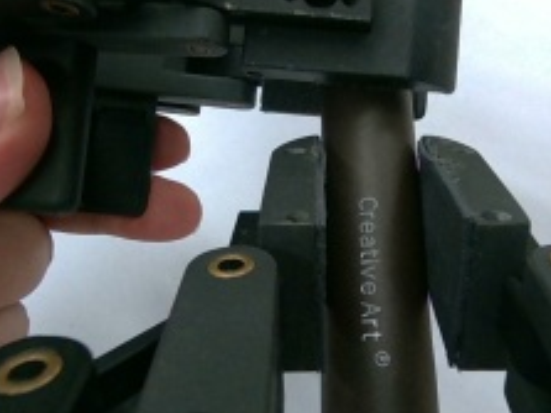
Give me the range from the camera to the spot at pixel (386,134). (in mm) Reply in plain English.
Looking through the camera, the spot at pixel (386,134) is about 95 millimetres away.
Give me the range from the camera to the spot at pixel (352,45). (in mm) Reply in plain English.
Looking through the camera, the spot at pixel (352,45) is about 85 millimetres away.
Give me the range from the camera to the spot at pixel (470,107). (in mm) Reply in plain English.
Looking through the camera, the spot at pixel (470,107) is about 248 millimetres away.
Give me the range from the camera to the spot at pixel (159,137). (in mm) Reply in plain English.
Looking through the camera, the spot at pixel (159,137) is about 149 millimetres away.
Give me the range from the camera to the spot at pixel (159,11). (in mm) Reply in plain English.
Looking through the camera, the spot at pixel (159,11) is about 88 millimetres away.
